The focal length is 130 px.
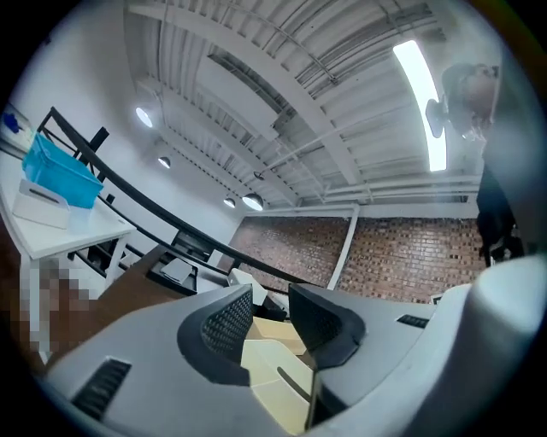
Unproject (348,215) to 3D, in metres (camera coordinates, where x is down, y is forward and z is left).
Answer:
(-0.011, 2.337, -1.492)

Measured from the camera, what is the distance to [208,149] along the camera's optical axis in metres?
3.52

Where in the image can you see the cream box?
(278, 384)

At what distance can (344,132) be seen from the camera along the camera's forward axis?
158.0 centimetres

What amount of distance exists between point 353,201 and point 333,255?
44.54 inches

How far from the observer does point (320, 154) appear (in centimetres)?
213.5

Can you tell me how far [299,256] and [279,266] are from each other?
1.952ft

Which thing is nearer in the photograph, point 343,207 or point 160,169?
point 343,207

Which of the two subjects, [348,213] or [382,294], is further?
[348,213]

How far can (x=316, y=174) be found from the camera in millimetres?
2541

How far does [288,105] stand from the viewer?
1.57 metres

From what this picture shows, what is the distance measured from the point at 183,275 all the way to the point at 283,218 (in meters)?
3.53

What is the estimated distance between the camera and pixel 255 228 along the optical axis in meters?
5.01

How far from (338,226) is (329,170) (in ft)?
3.73

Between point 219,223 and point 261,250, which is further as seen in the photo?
point 219,223

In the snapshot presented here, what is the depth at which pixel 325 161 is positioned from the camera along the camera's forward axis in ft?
7.27

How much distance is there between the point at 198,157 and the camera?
3.73 metres

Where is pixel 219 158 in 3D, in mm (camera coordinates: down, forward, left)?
(-1847, 3747, 1702)
